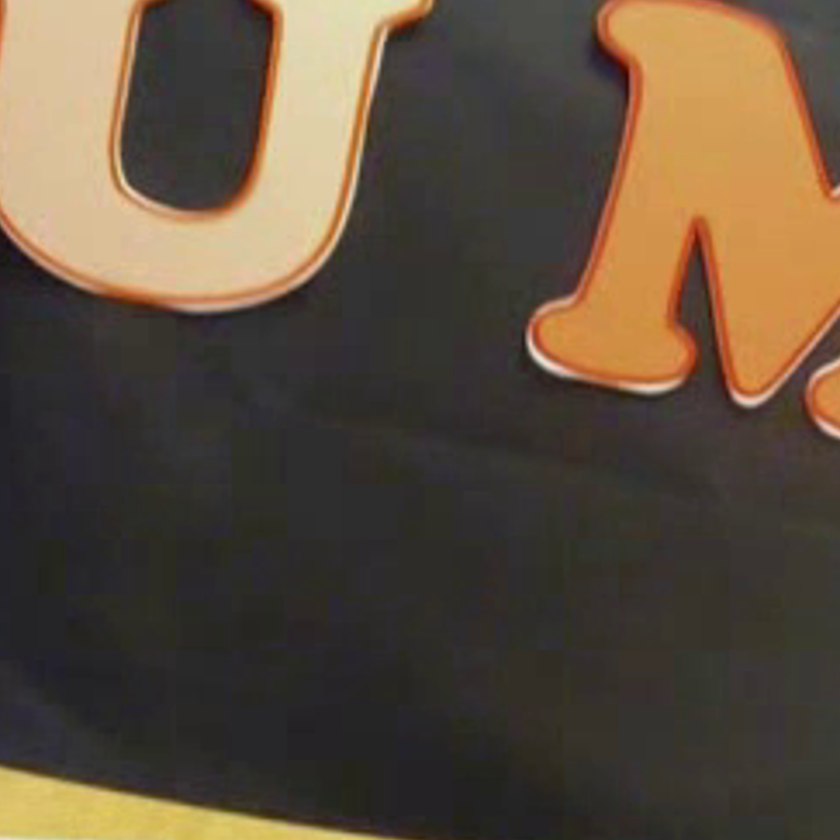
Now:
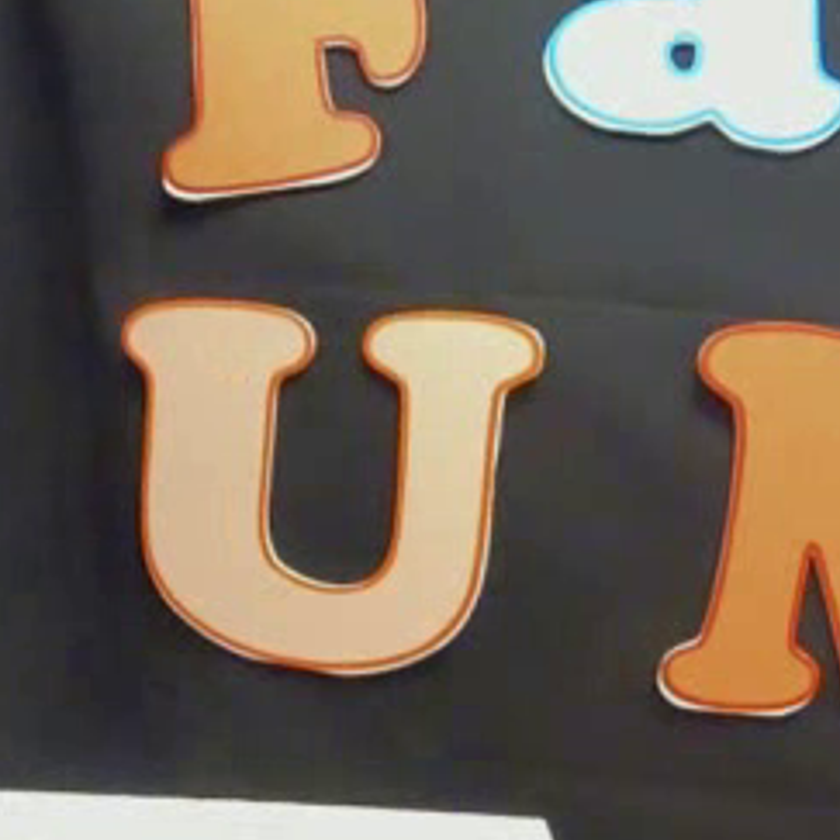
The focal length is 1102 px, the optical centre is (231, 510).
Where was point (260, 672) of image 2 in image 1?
[99, 304]
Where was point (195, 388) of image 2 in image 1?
[51, 9]
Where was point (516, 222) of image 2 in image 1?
out of view
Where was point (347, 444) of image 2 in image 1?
[212, 70]
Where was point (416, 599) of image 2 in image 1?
[274, 233]
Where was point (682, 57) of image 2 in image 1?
out of view
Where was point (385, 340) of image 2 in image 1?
out of view
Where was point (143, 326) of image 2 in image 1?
out of view
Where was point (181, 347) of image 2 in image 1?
out of view
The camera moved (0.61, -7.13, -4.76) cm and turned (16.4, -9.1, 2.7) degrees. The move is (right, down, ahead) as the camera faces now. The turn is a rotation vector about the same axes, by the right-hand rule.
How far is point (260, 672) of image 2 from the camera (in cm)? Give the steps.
Same point in image 1: (99, 304)
Lens distortion: too large to triangulate
Estimated depth ≈ 85.7 cm
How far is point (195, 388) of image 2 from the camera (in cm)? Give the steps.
Same point in image 1: (51, 9)
Lens distortion: too large to triangulate
Estimated depth ≈ 85.7 cm
